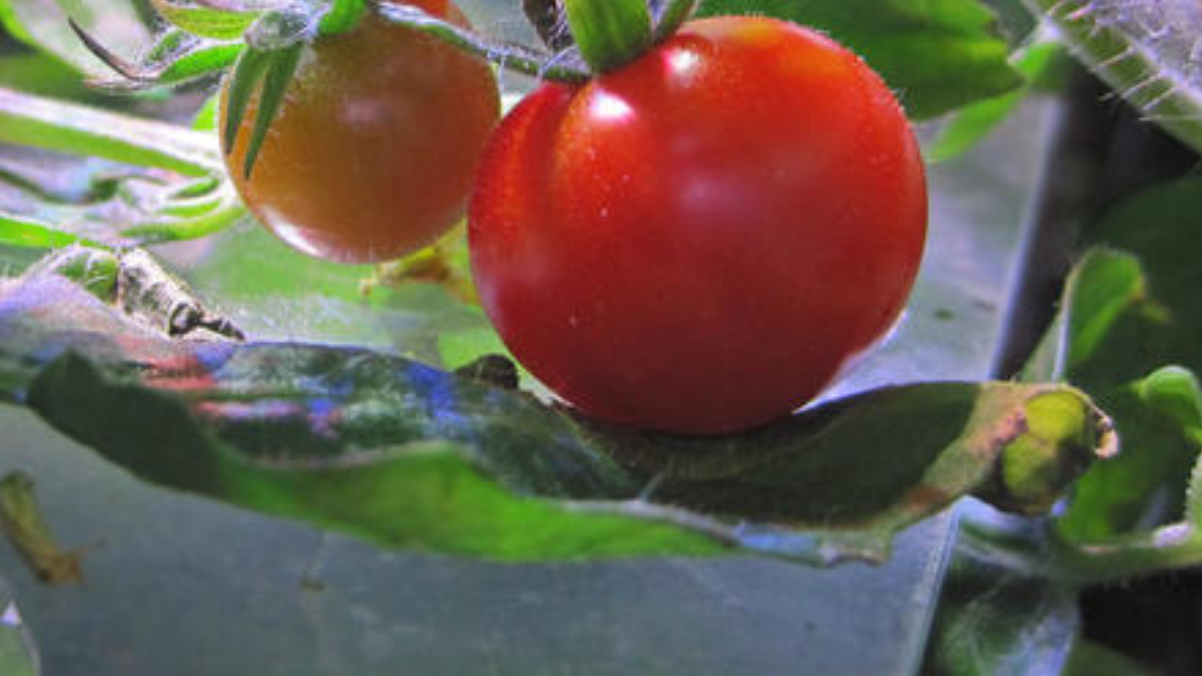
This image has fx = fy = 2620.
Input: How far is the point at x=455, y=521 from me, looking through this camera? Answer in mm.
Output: about 145 millimetres
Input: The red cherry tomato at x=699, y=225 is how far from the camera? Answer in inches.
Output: about 6.5 inches
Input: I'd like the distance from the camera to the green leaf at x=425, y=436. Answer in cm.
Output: about 15.7 centimetres
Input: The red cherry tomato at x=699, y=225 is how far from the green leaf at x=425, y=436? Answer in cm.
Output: about 2.3 centimetres
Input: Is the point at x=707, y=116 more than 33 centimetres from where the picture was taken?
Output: no
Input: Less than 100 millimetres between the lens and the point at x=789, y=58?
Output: no
